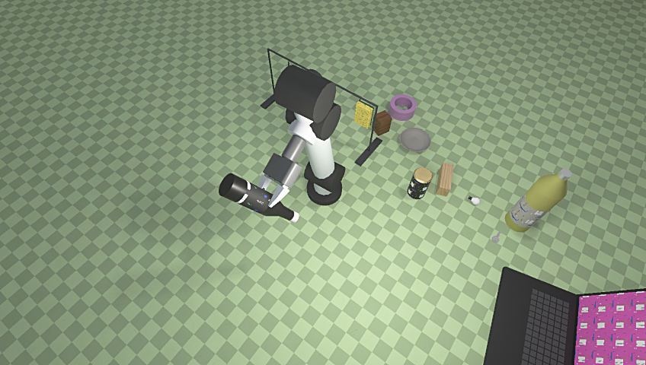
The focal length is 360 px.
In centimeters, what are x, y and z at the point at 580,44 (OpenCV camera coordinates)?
(132.0, -70.8, 186.0)

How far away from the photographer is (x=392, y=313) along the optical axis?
1.135 m

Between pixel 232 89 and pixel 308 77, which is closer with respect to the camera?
pixel 308 77

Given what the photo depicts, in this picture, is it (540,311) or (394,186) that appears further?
(394,186)

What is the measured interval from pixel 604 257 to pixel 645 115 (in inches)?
31.35

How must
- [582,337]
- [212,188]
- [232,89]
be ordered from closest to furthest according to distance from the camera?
[582,337] < [212,188] < [232,89]

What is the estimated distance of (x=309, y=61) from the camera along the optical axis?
177.5 centimetres

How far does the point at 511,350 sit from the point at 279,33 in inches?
67.31

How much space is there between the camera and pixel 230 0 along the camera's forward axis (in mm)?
2055

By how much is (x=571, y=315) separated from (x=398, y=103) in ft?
3.295

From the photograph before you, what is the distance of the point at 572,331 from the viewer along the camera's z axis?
1.099m

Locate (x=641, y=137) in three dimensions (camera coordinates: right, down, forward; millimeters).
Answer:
(1338, -191, 1529)

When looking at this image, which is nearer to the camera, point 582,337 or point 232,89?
point 582,337

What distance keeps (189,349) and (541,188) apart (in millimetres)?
1163

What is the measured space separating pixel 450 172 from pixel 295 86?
79.5 centimetres

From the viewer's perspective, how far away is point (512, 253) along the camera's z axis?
4.084 feet

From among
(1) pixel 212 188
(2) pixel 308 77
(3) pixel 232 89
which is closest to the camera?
(2) pixel 308 77

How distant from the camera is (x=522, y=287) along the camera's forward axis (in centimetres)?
116.9

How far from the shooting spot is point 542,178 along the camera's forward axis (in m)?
1.116

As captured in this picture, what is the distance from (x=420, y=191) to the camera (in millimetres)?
1304

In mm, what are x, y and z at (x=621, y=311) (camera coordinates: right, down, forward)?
(831, 360, 1013)

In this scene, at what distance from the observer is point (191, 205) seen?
1.338 m

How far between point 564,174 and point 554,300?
41.1 centimetres
